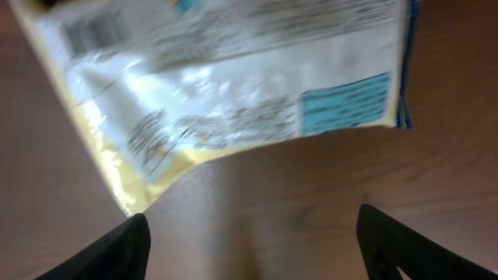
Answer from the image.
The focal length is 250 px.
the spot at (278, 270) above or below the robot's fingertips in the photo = below
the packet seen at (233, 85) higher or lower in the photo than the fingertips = higher
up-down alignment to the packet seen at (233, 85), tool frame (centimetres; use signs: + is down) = -3.0
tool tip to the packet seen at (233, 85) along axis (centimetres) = 10.9
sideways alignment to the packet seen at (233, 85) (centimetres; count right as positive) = -1.0
